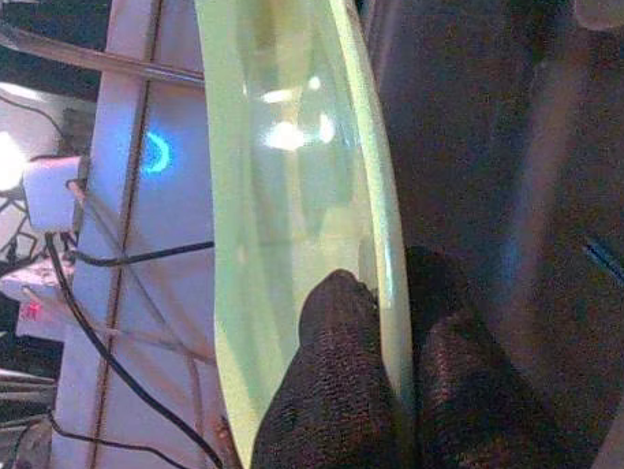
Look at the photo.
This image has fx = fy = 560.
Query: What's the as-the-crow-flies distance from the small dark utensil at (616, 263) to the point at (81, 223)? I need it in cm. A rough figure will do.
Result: Roughly 46 cm
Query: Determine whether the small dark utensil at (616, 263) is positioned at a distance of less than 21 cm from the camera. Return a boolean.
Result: False
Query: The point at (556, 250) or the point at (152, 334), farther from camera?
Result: The point at (152, 334)
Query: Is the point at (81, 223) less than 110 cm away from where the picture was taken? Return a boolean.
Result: True
